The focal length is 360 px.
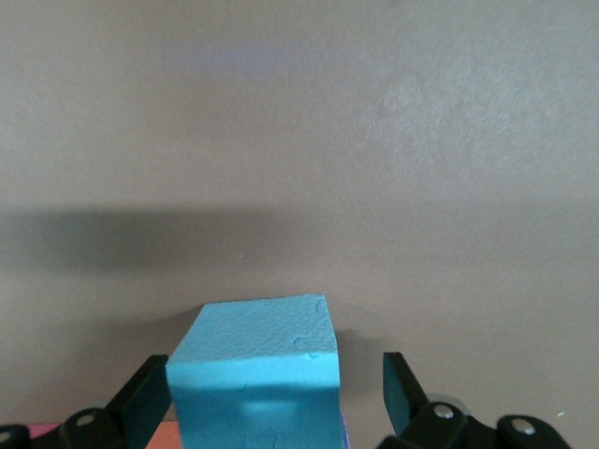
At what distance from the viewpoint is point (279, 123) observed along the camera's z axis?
0.165 metres

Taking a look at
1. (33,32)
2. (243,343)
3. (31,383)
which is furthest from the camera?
(31,383)

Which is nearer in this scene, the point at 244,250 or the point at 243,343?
the point at 243,343

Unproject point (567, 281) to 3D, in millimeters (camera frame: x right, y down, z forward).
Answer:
(132, 27, 178)

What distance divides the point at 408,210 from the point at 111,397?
0.178 meters

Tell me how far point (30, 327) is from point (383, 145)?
195 mm

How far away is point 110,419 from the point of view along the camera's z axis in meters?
0.103

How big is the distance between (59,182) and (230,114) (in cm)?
8.7

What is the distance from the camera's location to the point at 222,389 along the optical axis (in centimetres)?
12.2

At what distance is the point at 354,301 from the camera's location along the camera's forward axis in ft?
0.584

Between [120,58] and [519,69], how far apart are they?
180 mm

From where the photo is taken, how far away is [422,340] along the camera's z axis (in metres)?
0.182

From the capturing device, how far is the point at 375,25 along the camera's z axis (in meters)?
0.159

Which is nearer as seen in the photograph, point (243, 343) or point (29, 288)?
point (243, 343)

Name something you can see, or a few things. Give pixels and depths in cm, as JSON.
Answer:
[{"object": "light blue block", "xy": [257, 374], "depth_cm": 12.1}]

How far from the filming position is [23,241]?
17.3 cm

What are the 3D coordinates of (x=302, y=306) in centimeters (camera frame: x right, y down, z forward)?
(0.1, 3.6, 16.4)

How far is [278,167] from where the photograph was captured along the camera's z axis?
0.168 meters
